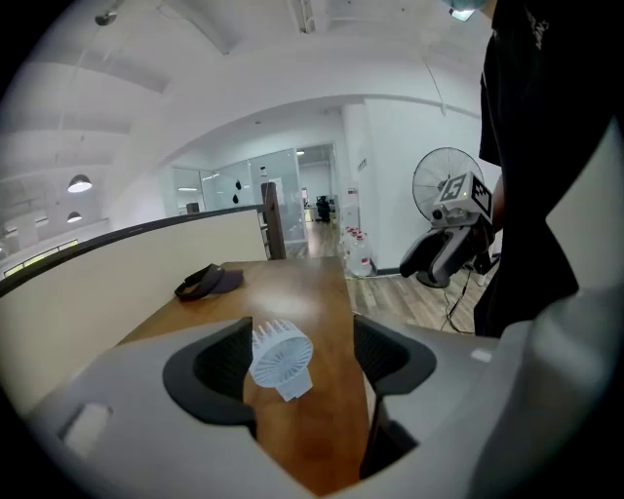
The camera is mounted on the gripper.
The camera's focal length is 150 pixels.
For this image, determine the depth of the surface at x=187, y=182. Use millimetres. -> 2776 millimetres from the camera.
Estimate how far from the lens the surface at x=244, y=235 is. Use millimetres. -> 955 millimetres from the camera.
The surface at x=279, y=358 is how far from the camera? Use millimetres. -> 122 millimetres.
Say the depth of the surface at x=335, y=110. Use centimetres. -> I'd say 260.3 centimetres.
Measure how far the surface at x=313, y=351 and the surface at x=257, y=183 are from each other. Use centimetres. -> Looks like 390.5 centimetres.
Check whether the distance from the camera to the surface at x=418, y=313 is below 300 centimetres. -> Yep
